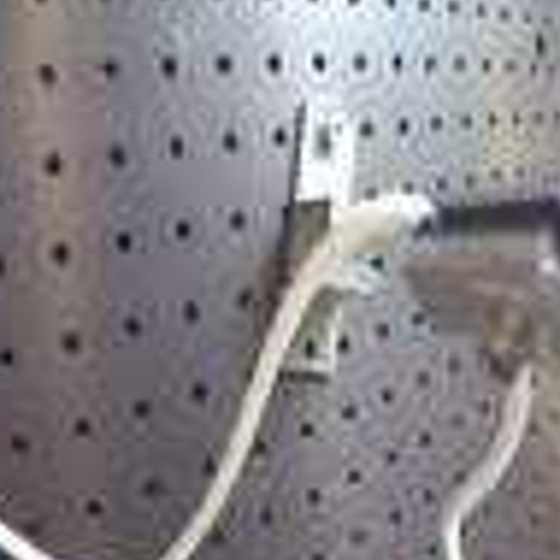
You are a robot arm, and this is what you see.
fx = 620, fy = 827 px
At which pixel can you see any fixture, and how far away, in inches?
(315, 197), 10.5 in
